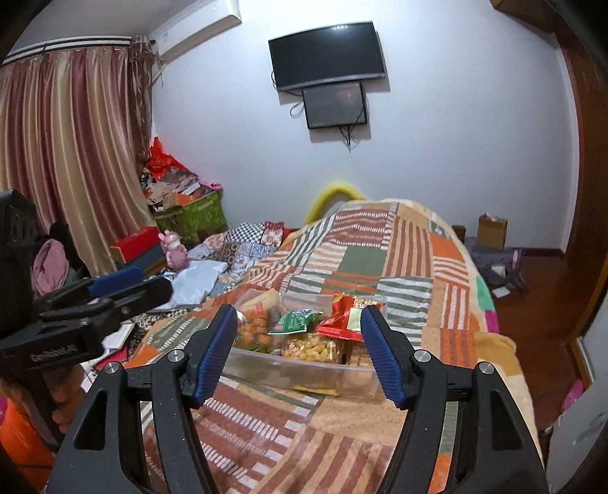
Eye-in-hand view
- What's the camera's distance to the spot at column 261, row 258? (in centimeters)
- about 110.4 centimeters
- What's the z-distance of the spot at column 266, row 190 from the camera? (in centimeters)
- about 176.3 centimeters
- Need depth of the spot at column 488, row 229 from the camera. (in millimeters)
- about 1064 millimeters
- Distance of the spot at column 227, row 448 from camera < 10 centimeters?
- no
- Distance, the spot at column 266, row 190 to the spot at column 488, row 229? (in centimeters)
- about 159.0 centimeters
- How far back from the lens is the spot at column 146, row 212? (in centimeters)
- about 156.8 centimeters
